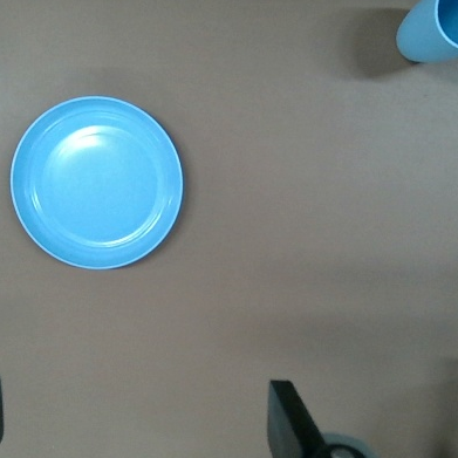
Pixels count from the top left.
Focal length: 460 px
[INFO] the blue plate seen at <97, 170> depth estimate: 54 cm
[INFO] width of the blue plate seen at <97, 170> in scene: 20 cm
